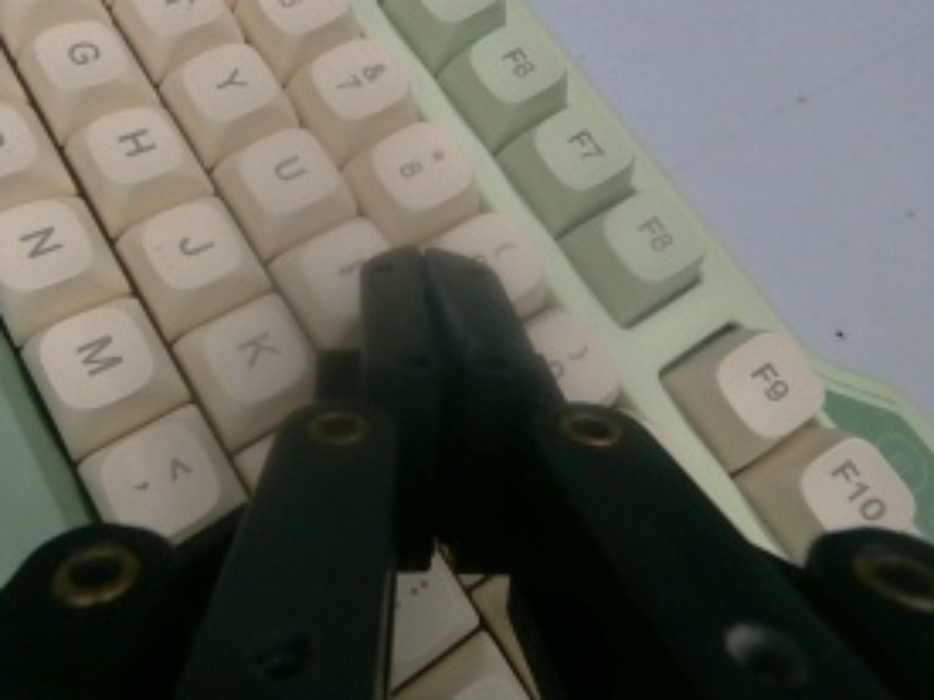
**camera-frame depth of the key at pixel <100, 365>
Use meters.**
0.098 m.

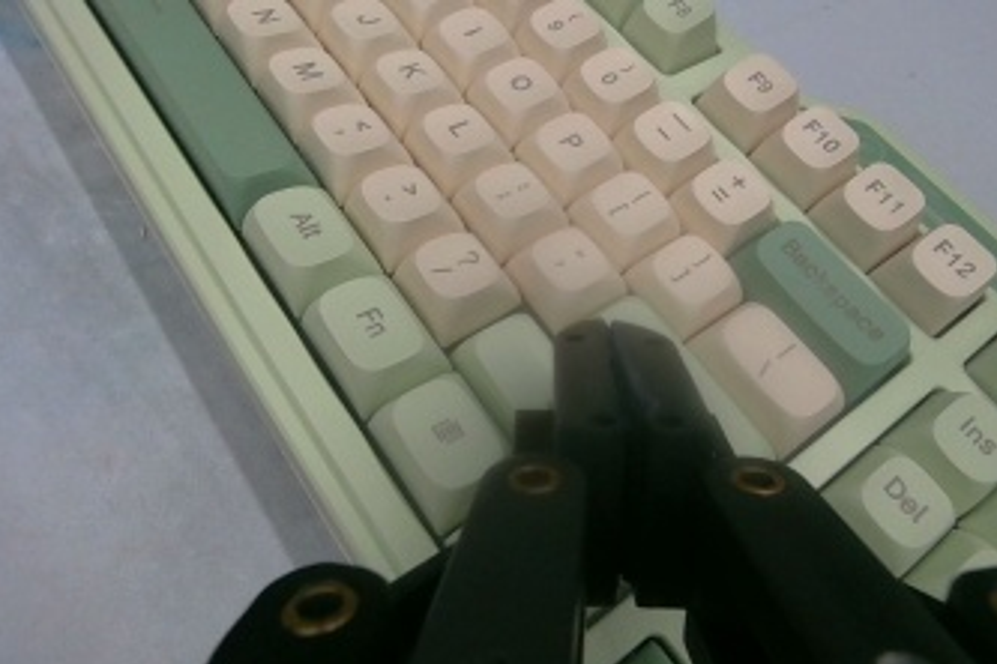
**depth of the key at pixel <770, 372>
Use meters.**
0.116 m.

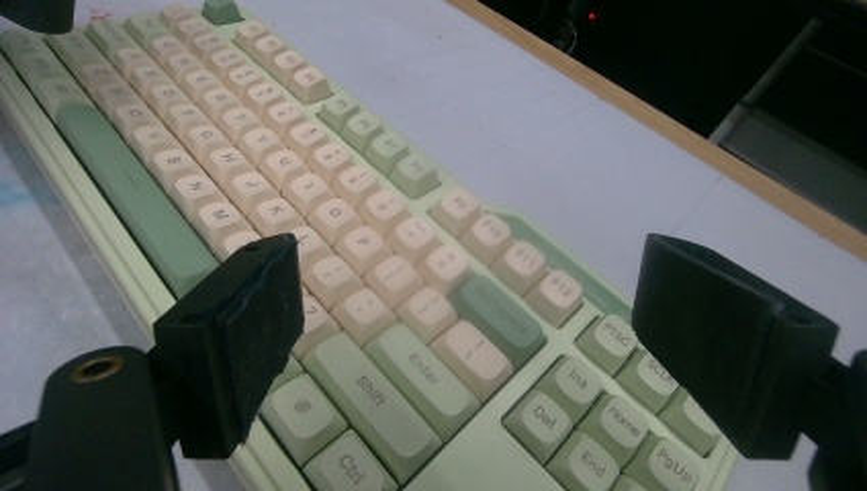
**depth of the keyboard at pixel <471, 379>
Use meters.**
0.151 m.

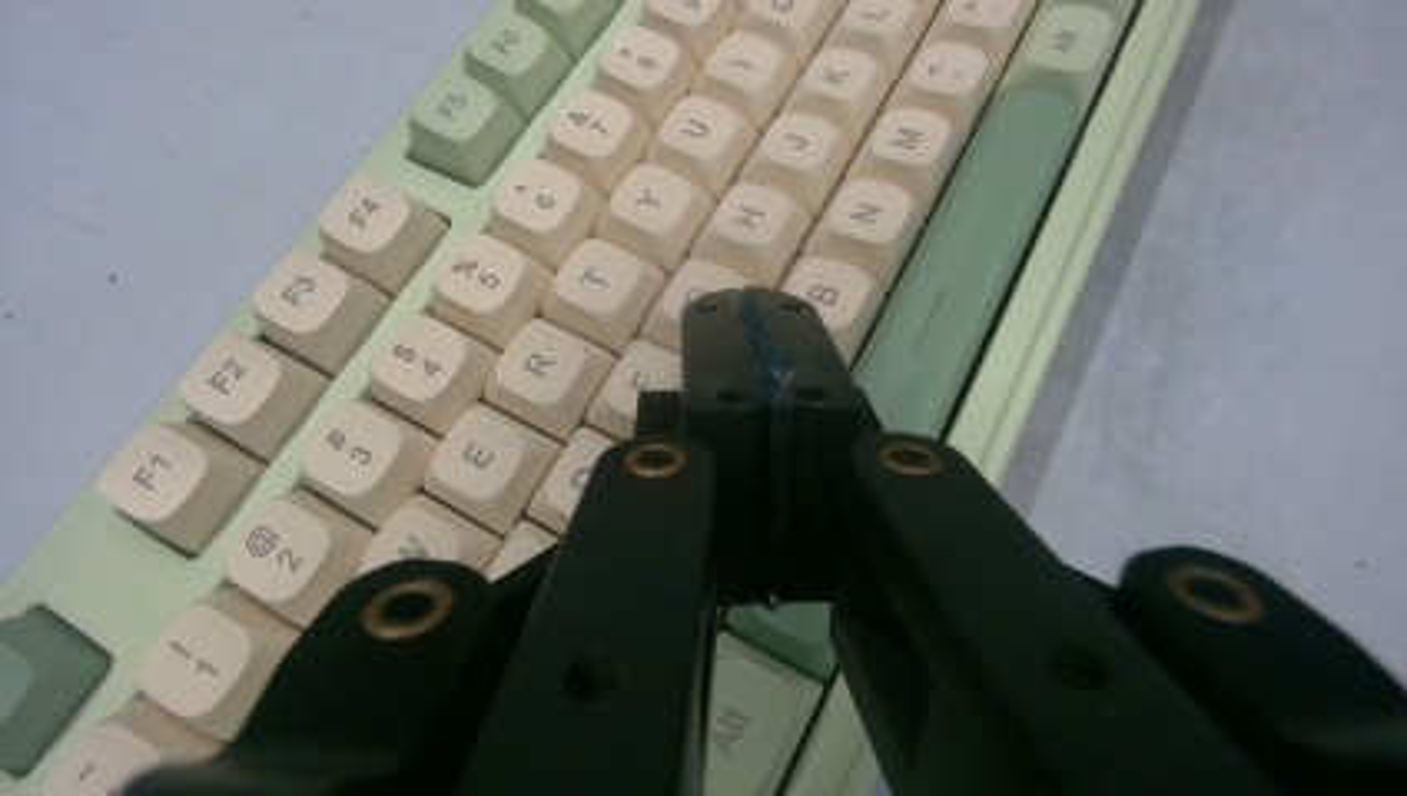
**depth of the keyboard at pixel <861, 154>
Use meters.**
0.138 m.

